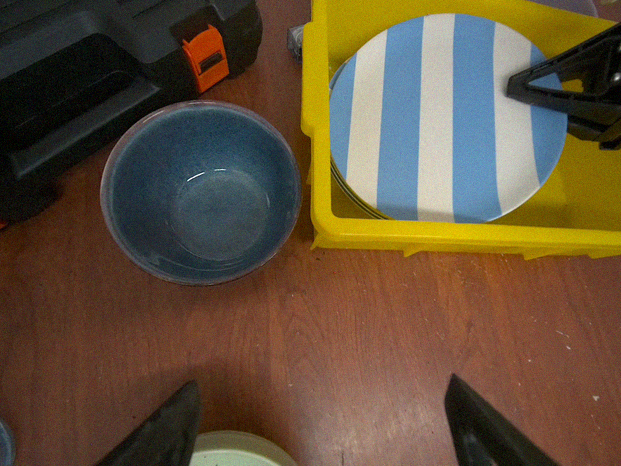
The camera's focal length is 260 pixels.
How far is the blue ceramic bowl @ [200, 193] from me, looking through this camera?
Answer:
10.3in
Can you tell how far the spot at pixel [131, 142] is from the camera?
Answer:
8.1in
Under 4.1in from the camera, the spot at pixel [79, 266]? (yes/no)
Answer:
no
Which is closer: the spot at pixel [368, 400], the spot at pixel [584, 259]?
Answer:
the spot at pixel [368, 400]
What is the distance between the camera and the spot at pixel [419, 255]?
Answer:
11.2in
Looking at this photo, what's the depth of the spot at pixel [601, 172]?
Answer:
11.7in
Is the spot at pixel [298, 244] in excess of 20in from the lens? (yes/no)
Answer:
no
